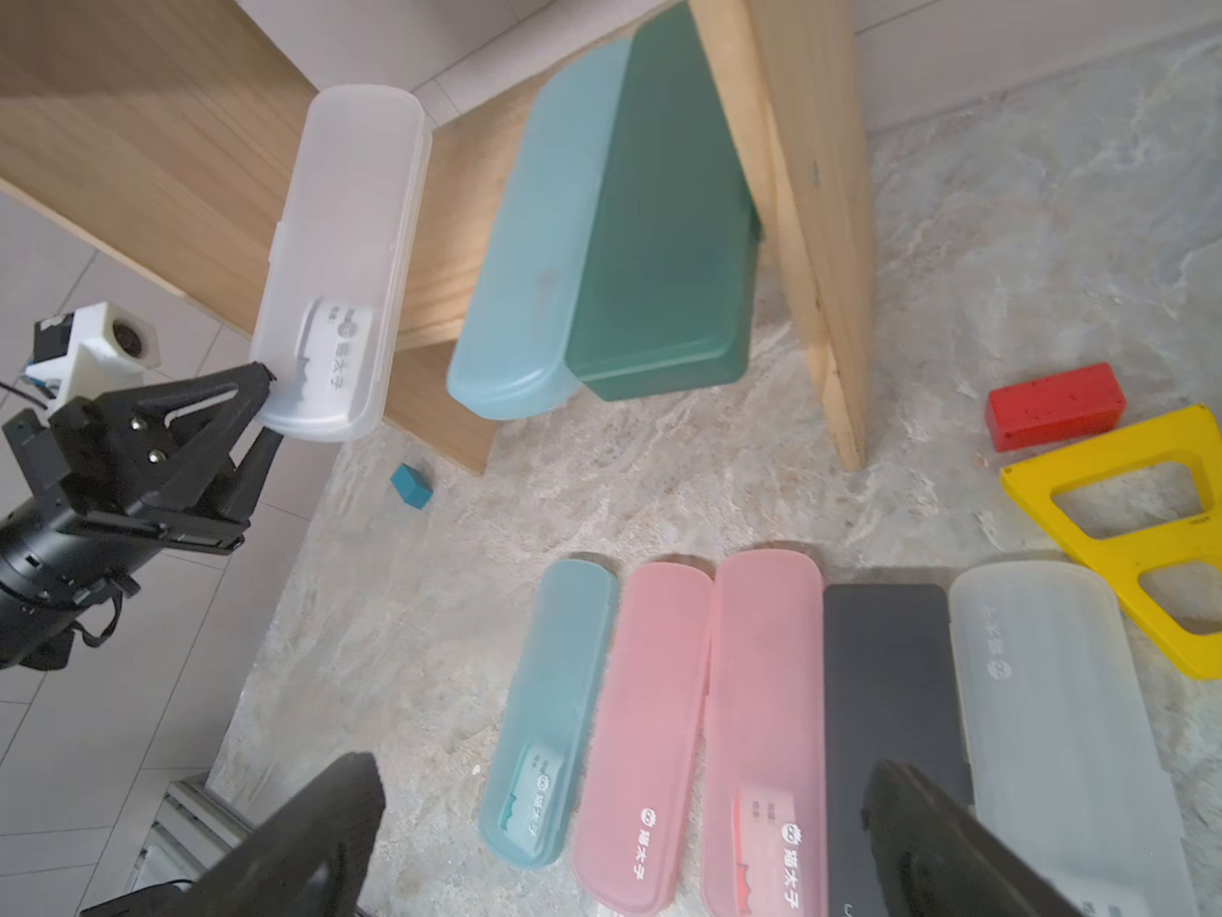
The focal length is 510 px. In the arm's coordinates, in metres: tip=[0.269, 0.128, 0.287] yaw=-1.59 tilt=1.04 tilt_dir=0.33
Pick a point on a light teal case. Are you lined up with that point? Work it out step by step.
Light teal case: pixel (528, 804)
Where the gripper would land if lowered vertically: (845, 778)
Offset right in the picture ~ -0.235 m
Offset up in the picture ~ -0.020 m
Picture right, in the arm's axes = (cos(yaw), sin(yaw)) = (cos(-1.59), sin(-1.59)) = (-0.019, -1.000)
Picture up, in the arm's axes = (-sin(yaw), cos(yaw)) = (1.000, -0.019)
Move = offset right * picture right + offset up * picture up = -0.235 * (-0.019, -1.000) + (-0.020) * (1.000, -0.019) = (-0.016, 0.235) m
New position = tip + move = (0.269, 0.128) + (-0.016, 0.235) = (0.253, 0.363) m
Length of the move = sqrt((-0.016)**2 + 0.235**2) = 0.236 m
Lined up (within 0.02 m)? 0.236 >= 0.02, so no
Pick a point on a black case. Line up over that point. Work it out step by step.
Black case: pixel (894, 717)
Where the gripper would land if lowered vertically: (845, 778)
Offset right in the picture ~ 0.032 m
Offset up in the picture ~ 0.030 m
Picture right, in the arm's axes = (cos(yaw), sin(yaw)) = (cos(-1.59), sin(-1.59)) = (-0.019, -1.000)
Picture up, in the arm's axes = (-sin(yaw), cos(yaw)) = (1.000, -0.019)
Move = offset right * picture right + offset up * picture up = 0.032 * (-0.019, -1.000) + 0.030 * (1.000, -0.019) = (0.029, -0.033) m
New position = tip + move = (0.269, 0.128) + (0.029, -0.033) = (0.298, 0.095) m
Length of the move = sqrt(0.029**2 + (-0.033)**2) = 0.044 m
Lined up before moving (within 0.02 m)? 0.044 >= 0.02, so no
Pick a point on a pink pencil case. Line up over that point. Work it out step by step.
Pink pencil case: pixel (639, 766)
Where the gripper would land if lowered vertically: (845, 778)
Offset right in the picture ~ -0.140 m
Offset up in the picture ~ 0.006 m
Picture right, in the arm's axes = (cos(yaw), sin(yaw)) = (cos(-1.59), sin(-1.59)) = (-0.019, -1.000)
Picture up, in the arm's axes = (-sin(yaw), cos(yaw)) = (1.000, -0.019)
Move = offset right * picture right + offset up * picture up = -0.140 * (-0.019, -1.000) + 0.006 * (1.000, -0.019) = (0.009, 0.140) m
New position = tip + move = (0.269, 0.128) + (0.009, 0.140) = (0.278, 0.268) m
Length of the move = sqrt(0.009**2 + 0.140**2) = 0.140 m
Lined up before moving (within 0.02 m)? 0.140 >= 0.02, so no
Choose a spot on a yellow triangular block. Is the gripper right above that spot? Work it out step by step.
Yellow triangular block: pixel (1179, 437)
Where the gripper would land if lowered vertically: (845, 778)
Offset right in the picture ~ 0.200 m
Offset up in the picture ~ 0.158 m
Picture right, in the arm's axes = (cos(yaw), sin(yaw)) = (cos(-1.59), sin(-1.59)) = (-0.019, -1.000)
Picture up, in the arm's axes = (-sin(yaw), cos(yaw)) = (1.000, -0.019)
Move = offset right * picture right + offset up * picture up = 0.200 * (-0.019, -1.000) + 0.158 * (1.000, -0.019) = (0.154, -0.203) m
New position = tip + move = (0.269, 0.128) + (0.154, -0.203) = (0.423, -0.075) m
Length of the move = sqrt(0.154**2 + (-0.203)**2) = 0.255 m
Lined up (within 0.02 m)? 0.255 >= 0.02, so no
